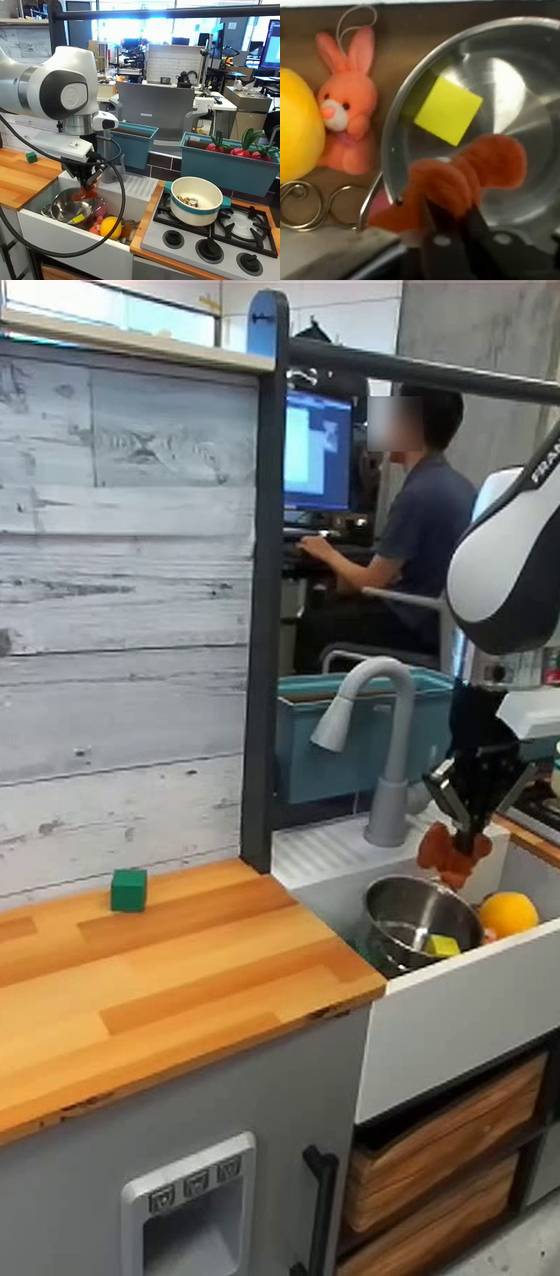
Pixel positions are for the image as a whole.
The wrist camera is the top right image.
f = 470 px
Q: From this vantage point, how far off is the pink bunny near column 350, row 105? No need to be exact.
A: 10 inches
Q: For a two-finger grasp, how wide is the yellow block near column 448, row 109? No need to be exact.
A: 1 inch
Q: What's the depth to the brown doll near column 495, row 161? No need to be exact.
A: 7 inches
